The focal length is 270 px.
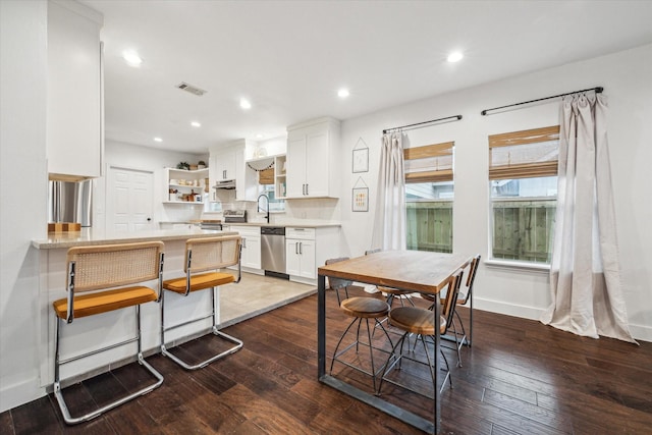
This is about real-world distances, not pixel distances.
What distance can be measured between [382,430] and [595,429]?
1143mm

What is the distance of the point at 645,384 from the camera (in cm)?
186

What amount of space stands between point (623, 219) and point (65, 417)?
14.9ft

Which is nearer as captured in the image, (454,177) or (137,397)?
(137,397)

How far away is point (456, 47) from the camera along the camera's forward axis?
2.56 meters

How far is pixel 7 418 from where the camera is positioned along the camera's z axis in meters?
1.54

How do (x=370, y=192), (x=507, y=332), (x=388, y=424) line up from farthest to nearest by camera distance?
(x=370, y=192) > (x=507, y=332) > (x=388, y=424)

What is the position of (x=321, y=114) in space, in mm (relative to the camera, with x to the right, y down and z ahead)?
(-71, -1597, 4266)

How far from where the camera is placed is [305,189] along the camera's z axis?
462cm

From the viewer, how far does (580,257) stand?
106 inches

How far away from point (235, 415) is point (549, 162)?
367 cm

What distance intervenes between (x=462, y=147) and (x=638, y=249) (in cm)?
191

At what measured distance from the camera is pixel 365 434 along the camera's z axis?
144cm

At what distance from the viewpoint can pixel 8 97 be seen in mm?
1645

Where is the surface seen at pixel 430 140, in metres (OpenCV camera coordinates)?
(1.40, -1.04, 3.70)

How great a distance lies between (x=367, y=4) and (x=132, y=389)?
3146mm

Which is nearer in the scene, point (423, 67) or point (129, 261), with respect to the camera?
point (129, 261)

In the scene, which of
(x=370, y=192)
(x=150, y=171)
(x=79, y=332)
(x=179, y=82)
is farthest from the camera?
(x=150, y=171)

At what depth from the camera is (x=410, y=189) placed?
392 centimetres

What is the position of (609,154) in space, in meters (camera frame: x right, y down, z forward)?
(2.74, -0.61, 2.65)

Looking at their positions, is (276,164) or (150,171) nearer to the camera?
(276,164)

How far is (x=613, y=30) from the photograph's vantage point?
2324 millimetres

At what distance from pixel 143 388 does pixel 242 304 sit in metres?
1.53
